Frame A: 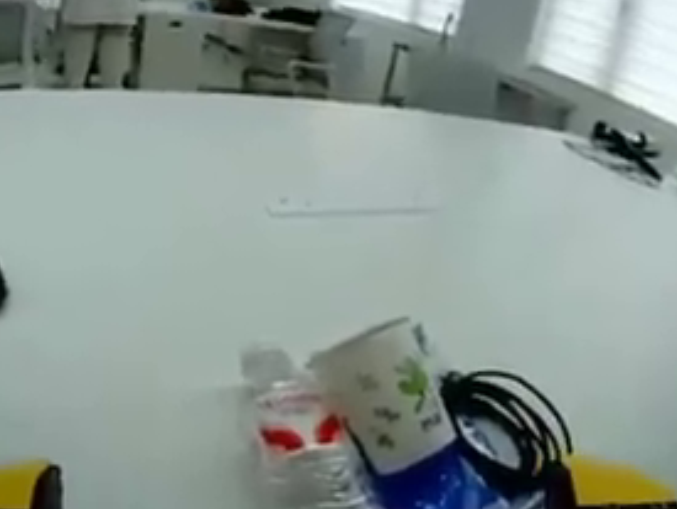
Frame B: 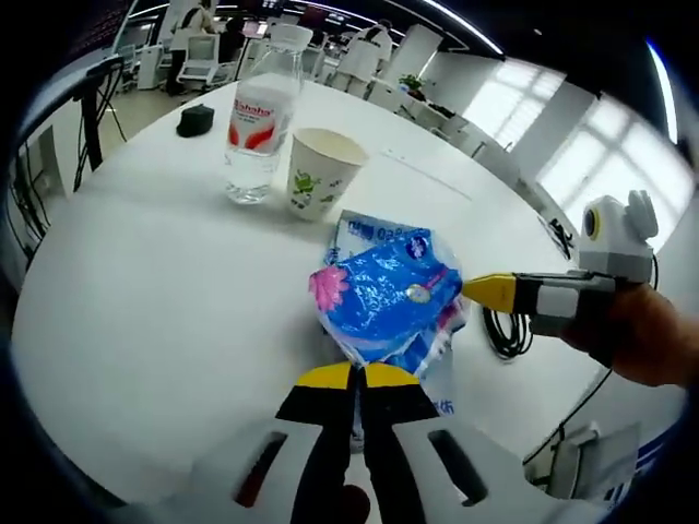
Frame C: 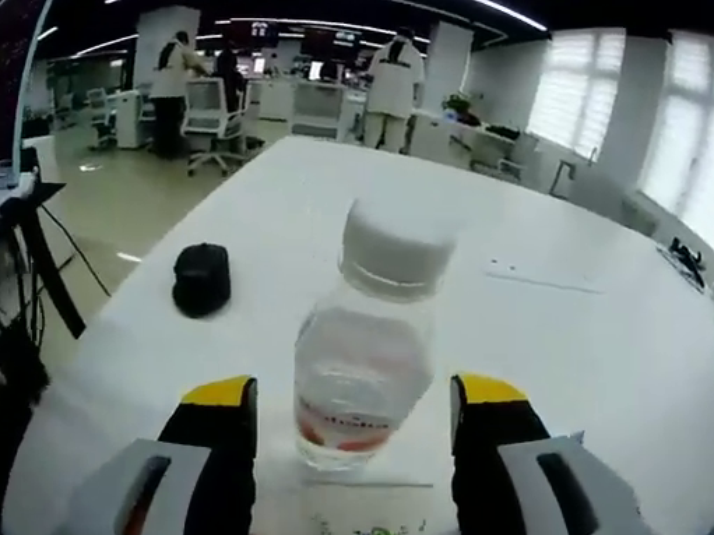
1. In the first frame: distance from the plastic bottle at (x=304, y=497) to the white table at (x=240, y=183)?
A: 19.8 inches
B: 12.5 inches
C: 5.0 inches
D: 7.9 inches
A
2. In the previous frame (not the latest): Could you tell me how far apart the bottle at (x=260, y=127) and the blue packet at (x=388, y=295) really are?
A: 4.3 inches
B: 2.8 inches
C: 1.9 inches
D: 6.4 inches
D
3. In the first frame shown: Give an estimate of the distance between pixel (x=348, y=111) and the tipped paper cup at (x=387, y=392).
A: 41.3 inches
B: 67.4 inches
A
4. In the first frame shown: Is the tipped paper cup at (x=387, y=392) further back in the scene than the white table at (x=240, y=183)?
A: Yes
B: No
B
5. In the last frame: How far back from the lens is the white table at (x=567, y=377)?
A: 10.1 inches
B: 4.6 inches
A
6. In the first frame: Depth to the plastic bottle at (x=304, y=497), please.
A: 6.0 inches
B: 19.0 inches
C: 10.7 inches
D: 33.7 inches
C
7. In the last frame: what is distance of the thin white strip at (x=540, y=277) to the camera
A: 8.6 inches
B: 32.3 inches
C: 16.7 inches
C
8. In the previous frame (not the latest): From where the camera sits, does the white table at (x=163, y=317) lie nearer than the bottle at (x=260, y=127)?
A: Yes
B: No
A
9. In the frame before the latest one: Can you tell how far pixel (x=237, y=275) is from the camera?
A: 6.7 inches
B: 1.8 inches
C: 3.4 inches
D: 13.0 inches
A
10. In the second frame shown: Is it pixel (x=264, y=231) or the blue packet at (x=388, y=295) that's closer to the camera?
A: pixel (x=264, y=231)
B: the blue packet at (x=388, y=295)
B
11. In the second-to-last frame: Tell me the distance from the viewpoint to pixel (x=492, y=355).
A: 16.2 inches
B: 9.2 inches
B
